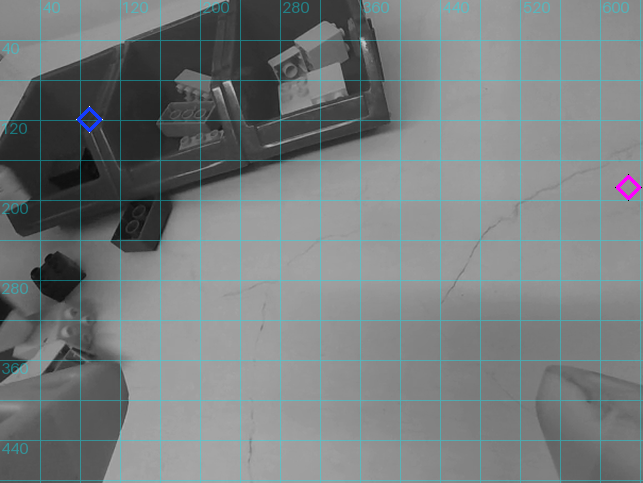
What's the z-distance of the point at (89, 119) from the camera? approx. 364 mm
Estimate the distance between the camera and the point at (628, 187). approx. 261 mm
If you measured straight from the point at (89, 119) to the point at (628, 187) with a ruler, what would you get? approx. 418 mm
